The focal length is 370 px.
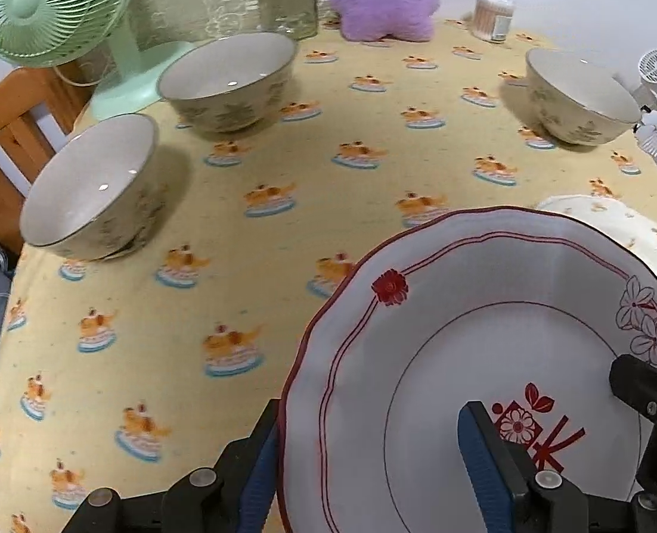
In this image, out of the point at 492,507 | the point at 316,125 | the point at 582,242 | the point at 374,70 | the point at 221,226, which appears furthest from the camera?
the point at 374,70

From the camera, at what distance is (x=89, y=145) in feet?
0.809

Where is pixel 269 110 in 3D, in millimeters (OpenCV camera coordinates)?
(-54, -135, 294)

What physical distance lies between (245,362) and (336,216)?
11.8 cm

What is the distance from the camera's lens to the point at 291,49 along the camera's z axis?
0.276 metres

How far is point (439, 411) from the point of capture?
0.118 m

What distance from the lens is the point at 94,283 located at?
0.814ft

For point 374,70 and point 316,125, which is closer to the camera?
point 316,125

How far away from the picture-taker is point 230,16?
0.443 meters

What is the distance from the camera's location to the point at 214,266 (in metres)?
0.245

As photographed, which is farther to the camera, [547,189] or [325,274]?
[547,189]

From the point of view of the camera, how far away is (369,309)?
11.7 centimetres

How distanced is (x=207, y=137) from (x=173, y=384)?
22.6cm

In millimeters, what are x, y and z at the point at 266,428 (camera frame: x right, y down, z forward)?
(-19, 45, 96)

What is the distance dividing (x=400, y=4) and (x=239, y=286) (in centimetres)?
37.8

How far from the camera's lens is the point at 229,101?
252 mm

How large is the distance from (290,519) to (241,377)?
0.412 ft

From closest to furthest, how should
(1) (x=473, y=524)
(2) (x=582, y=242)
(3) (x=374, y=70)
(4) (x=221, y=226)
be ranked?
(1) (x=473, y=524) < (2) (x=582, y=242) < (4) (x=221, y=226) < (3) (x=374, y=70)

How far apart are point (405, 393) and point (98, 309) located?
0.233m

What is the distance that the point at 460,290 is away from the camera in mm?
128

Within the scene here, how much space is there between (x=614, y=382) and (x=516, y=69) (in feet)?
1.364

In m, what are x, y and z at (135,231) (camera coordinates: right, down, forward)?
(-0.137, -0.028, 0.234)

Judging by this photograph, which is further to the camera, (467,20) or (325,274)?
(467,20)
